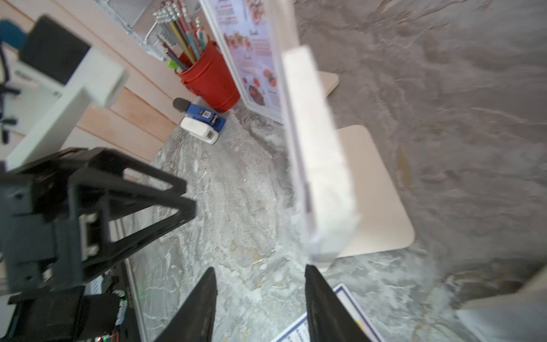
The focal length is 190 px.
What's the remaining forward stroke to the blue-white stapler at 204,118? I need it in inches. approximately 14.1 inches
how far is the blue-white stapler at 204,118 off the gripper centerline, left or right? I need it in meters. left 0.135 meters
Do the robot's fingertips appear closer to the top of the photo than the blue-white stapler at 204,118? no
